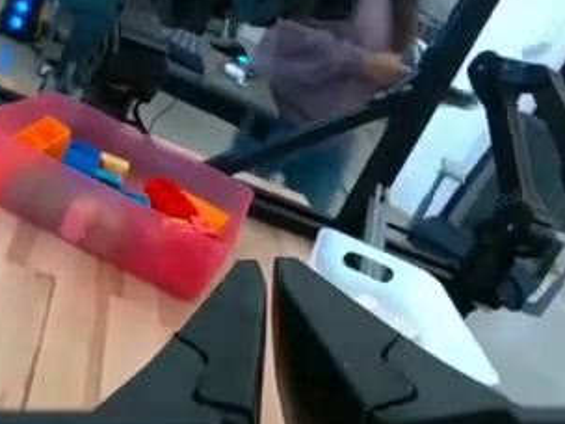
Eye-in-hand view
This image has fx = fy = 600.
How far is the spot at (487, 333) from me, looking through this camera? I'd say 3.121 meters.
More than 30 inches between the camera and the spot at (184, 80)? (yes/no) yes
